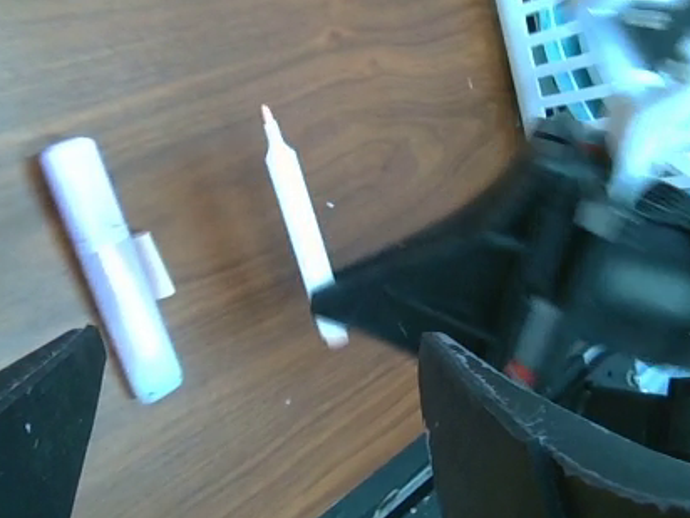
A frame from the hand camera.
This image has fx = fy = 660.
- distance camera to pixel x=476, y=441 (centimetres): 10.7
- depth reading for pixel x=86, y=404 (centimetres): 13.3
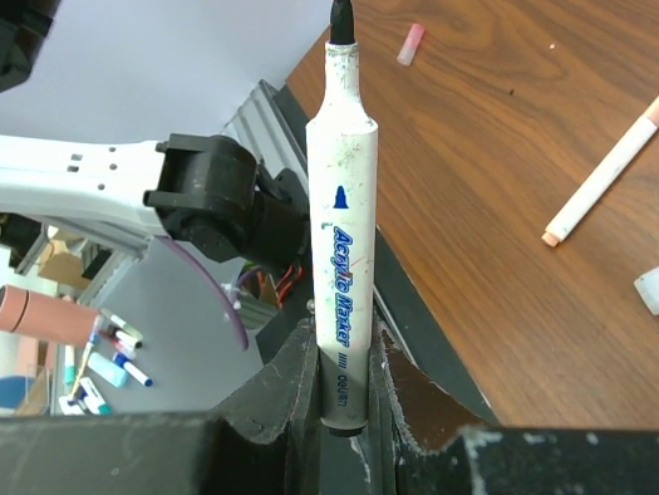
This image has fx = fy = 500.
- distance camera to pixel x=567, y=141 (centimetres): 33.0
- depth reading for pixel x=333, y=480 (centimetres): 35.5
